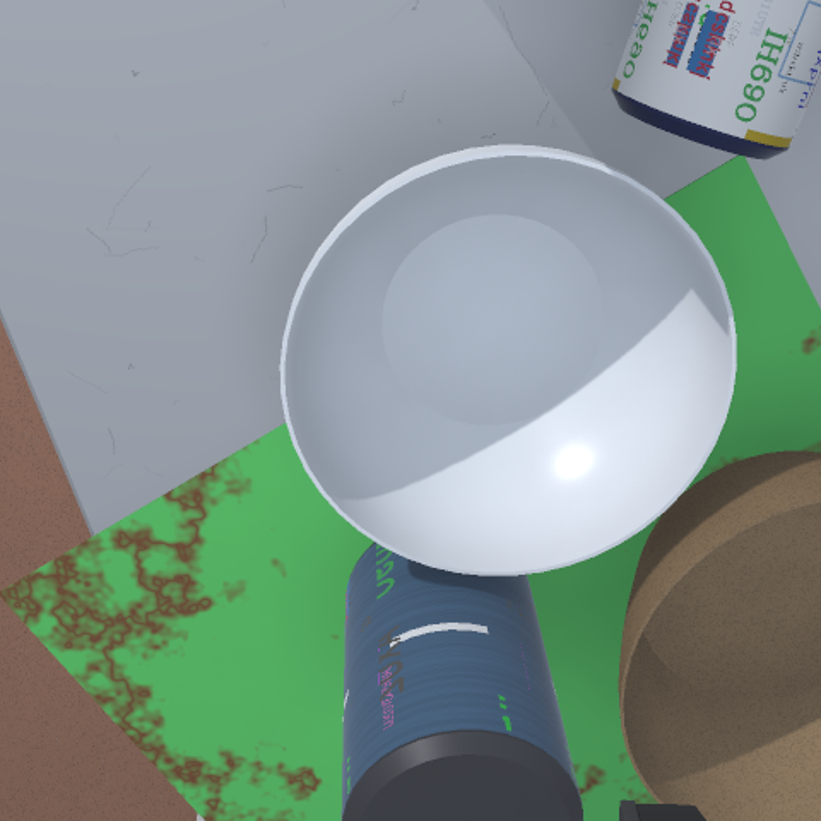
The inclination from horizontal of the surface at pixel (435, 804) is 0 degrees.
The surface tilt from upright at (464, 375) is 90 degrees.
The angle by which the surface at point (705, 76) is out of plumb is 67 degrees.
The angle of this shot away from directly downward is 24 degrees.
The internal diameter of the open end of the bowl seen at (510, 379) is 13 centimeters.
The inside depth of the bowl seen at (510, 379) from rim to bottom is 5 centimeters.
